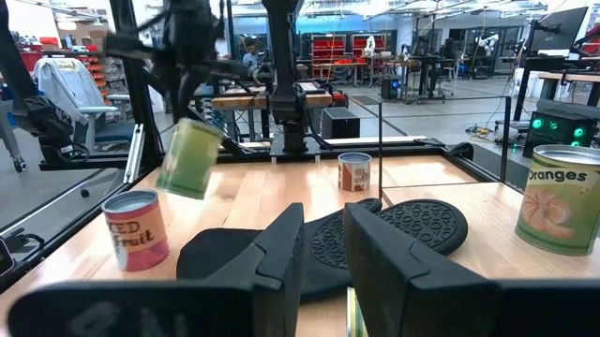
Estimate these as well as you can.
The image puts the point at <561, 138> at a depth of 9.0 feet.
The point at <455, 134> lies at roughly 10.9 feet from the camera.
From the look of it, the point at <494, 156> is 9.3 feet from the camera.
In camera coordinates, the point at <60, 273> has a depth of 1.3 feet.
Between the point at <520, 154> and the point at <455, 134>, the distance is 2.2 feet.
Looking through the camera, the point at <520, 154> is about 10.4 feet away.
